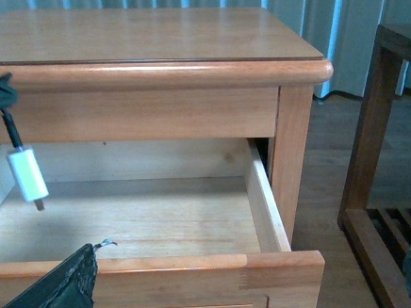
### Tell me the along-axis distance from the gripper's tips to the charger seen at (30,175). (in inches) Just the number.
7.1

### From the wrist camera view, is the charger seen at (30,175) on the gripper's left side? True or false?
true

